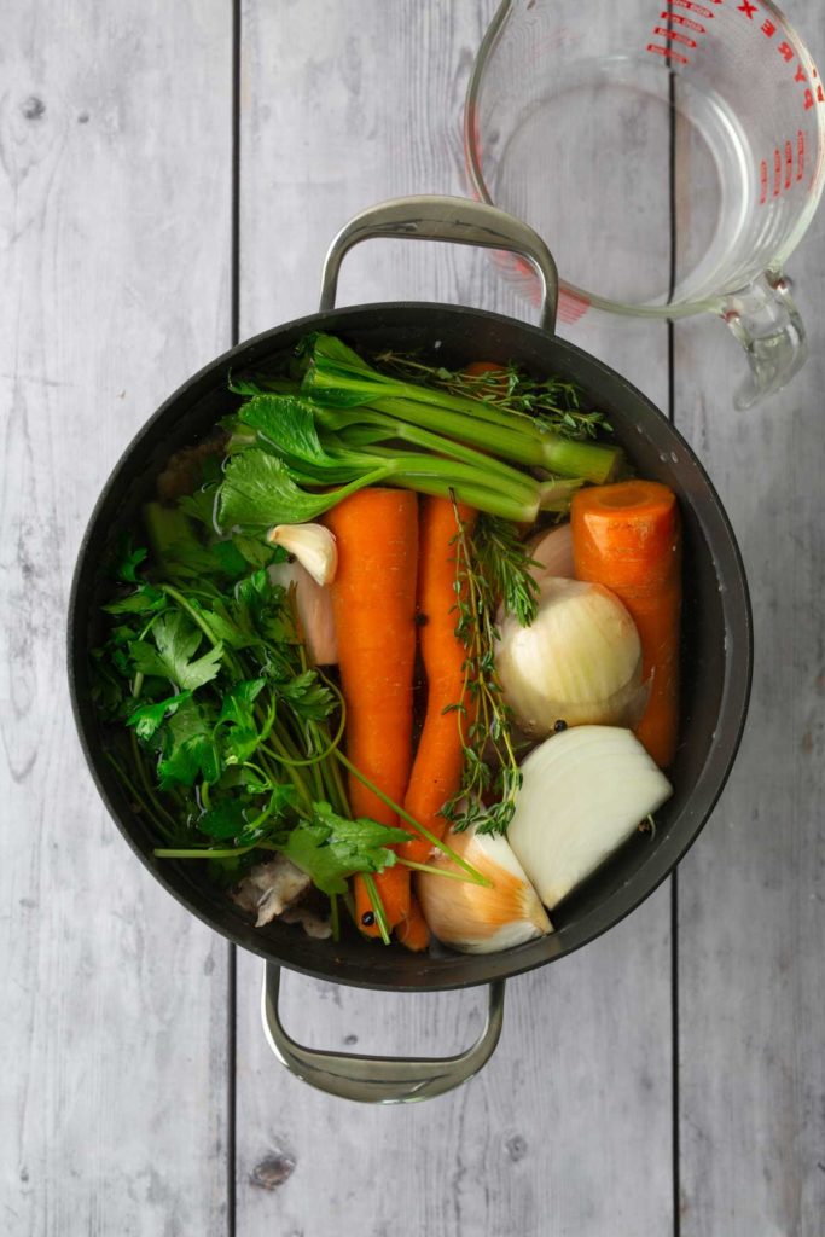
### The length of the thyme sprig at pixel (481,697) is what?
12.9 centimeters.

### need width of the carrot at pixel (377,666)
2.9 centimeters.

### How wide is the pot at pixel (699,642) from the gripper's point of view?
25.6 centimeters.

### Can I get the width of the parsley bunch?
8.4 centimeters.

### Need the carrot at pixel (377,666)'s length.
17.5 centimeters.

